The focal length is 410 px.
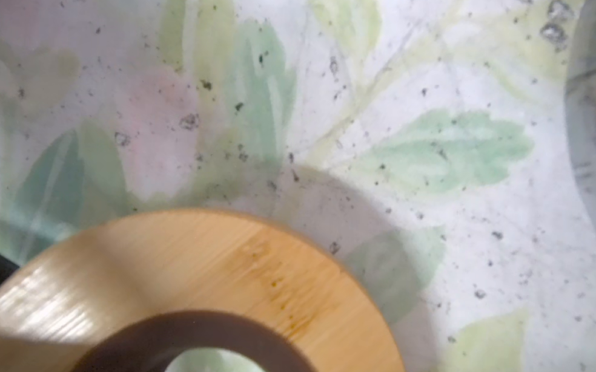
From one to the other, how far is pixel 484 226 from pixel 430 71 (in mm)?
43

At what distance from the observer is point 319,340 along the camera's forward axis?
0.088 m

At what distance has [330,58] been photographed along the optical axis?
0.124 metres

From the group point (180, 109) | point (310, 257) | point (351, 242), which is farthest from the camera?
point (180, 109)

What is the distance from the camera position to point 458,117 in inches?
4.20

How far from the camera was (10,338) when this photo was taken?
93 mm

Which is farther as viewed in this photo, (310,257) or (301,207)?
(301,207)

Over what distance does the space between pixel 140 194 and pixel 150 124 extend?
2.2cm

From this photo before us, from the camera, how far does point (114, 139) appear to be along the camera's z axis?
15.3 centimetres

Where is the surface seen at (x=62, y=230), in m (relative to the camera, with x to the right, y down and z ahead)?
(-0.078, 0.016, 0.157)

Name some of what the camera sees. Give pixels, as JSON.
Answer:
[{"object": "wooden ring", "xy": [209, 265]}]

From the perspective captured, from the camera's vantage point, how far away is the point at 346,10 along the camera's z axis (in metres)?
0.124

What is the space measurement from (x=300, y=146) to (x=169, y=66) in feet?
0.172

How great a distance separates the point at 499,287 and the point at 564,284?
0.052 ft

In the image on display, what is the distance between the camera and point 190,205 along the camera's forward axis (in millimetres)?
137

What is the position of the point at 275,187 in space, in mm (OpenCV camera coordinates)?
(-6, 1, 126)

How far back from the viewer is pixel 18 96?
17.2 cm

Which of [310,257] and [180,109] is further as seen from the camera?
[180,109]
